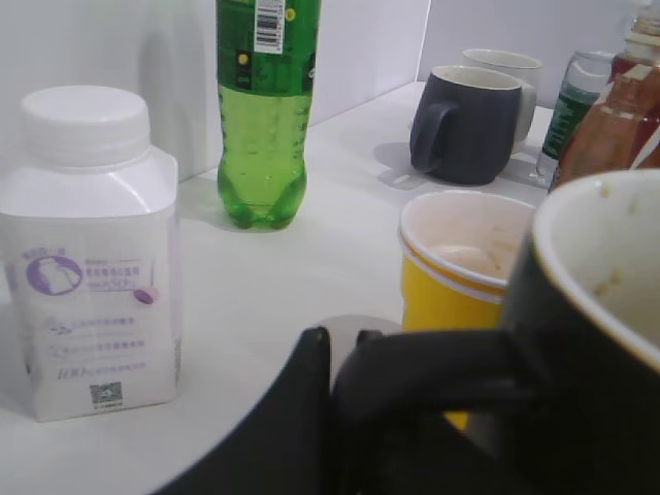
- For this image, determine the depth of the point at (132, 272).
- Roughly 18.0 cm.
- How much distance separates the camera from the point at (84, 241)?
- The camera is 16.9 cm from the point at (84, 241).
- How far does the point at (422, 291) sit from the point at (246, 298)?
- My estimate is 11.9 cm.
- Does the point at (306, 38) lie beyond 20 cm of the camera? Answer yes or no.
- Yes
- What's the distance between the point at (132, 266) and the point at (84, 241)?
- About 1.8 cm, straight-line.
